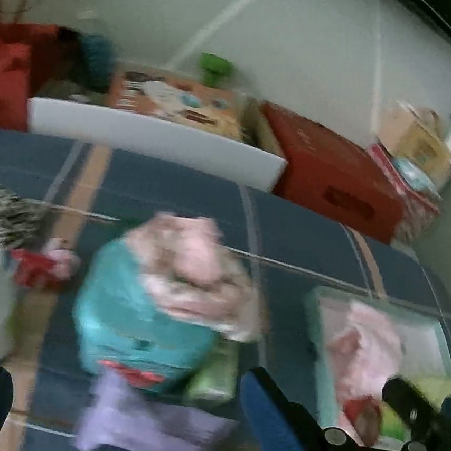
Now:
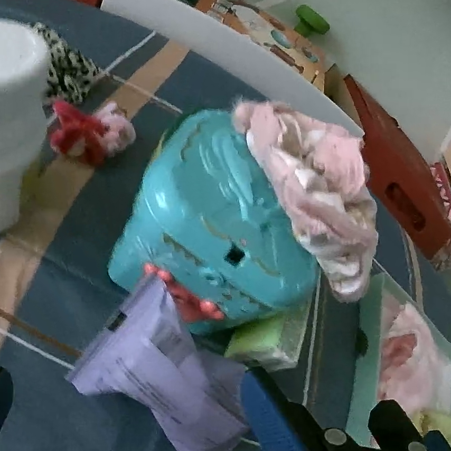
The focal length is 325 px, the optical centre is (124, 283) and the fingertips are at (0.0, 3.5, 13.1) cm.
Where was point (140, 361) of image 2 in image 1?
[109, 421]
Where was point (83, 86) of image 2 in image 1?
[31, 226]
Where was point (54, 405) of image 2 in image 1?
out of view
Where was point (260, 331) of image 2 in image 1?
[198, 379]
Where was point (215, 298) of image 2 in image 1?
[149, 370]
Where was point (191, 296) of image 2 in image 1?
[134, 372]
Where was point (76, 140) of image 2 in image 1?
[37, 277]
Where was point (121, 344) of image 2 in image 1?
[96, 413]
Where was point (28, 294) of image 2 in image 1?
[34, 395]
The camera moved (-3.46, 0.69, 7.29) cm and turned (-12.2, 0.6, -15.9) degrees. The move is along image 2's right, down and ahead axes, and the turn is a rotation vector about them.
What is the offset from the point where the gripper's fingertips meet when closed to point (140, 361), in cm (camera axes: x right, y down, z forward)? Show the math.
Match in image 1: (109, 421)
Lens distortion: too large to triangulate
Depth by eye ≈ 12.9 cm
Right of the camera = (x - centre x) × depth / focal length = (140 - 124) × 12.9 / 325 = 0.6 cm
Down from the camera = (y - centre y) × depth / focal length = (361 - 283) × 12.9 / 325 = 3.1 cm
Offset = (right, down, depth) - fingertips = (0.6, 3.1, 12.9) - (0.0, 3.5, 13.1) = (0.6, -0.4, -0.2) cm
Between the fingers? yes
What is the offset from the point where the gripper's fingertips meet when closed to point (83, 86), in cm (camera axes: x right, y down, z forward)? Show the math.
Match in image 1: (31, 226)
Lens distortion: too large to triangulate
Depth by eye ≈ 21.1 cm
Right of the camera ≈ -3.1 cm
Down from the camera ≈ -14.9 cm
Offset = (right, down, depth) - fingertips = (-3.1, -14.9, 21.1) - (0.0, 3.5, 13.1) = (-3.1, -18.4, 8.0) cm
Between the fingers? no
